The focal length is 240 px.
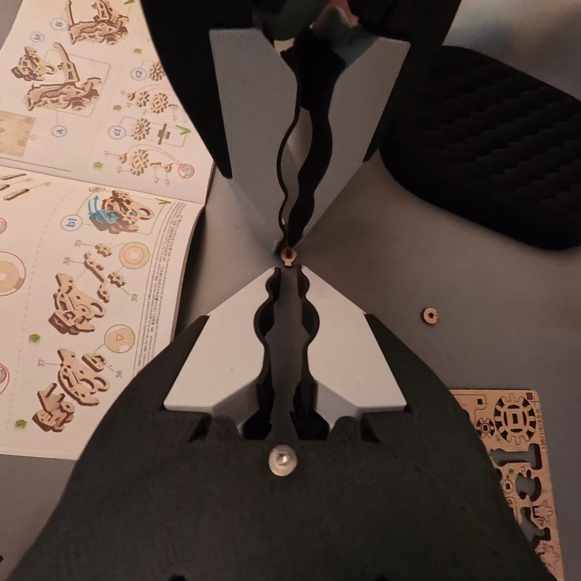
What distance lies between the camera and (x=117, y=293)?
0.422ft

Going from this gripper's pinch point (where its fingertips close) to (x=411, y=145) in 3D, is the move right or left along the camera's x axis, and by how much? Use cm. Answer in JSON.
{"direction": "right", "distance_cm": 8.3}

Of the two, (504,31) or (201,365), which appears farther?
(504,31)

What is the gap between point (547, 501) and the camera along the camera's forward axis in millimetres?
151

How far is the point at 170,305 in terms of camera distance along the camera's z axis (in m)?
0.131

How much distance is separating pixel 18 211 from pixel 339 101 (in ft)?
0.548

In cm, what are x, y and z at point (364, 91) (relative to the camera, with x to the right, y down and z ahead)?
(2.6, -7.1, 8.6)

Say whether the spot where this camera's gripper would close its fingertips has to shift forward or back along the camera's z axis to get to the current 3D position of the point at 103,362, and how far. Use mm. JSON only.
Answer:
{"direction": "back", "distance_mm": 25}

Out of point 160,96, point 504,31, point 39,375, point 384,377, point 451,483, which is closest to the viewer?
point 451,483

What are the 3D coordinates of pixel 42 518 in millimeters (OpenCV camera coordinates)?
(-121, 111, 119)

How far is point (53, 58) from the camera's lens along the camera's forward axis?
6.24 inches

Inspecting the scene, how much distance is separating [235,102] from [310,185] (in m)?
0.048

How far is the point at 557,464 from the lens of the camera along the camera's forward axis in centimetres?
15.9

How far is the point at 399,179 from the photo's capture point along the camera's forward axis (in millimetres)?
178

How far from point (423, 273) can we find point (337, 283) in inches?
2.48

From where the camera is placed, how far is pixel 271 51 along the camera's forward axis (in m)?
0.069

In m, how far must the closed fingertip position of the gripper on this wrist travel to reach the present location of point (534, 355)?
0.182

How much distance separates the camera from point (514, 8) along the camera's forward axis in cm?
22.6

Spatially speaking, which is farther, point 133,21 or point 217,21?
point 133,21

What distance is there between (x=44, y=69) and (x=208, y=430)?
243 mm

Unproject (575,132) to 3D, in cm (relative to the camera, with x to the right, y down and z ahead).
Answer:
(21.5, -11.9, 18.4)

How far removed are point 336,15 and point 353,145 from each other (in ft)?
0.129

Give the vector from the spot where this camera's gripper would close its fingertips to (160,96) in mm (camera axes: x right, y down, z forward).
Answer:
(-87, -116, 11)

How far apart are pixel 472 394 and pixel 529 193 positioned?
14.4 cm

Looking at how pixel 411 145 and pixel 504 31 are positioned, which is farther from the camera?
pixel 504 31

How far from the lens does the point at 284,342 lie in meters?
0.150

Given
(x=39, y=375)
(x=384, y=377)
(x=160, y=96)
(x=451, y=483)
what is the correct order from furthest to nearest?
(x=160, y=96), (x=39, y=375), (x=384, y=377), (x=451, y=483)
